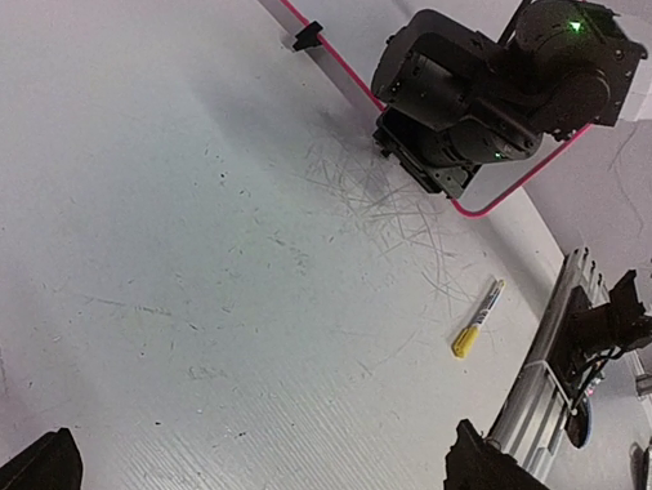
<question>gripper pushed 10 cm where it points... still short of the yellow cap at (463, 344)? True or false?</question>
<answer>true</answer>
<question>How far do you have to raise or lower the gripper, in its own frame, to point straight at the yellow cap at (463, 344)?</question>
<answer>down by 18.0 cm</answer>
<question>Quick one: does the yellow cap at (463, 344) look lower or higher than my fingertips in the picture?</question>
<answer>higher</answer>
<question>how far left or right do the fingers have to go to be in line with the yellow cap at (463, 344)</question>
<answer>right by 19.6 cm</answer>
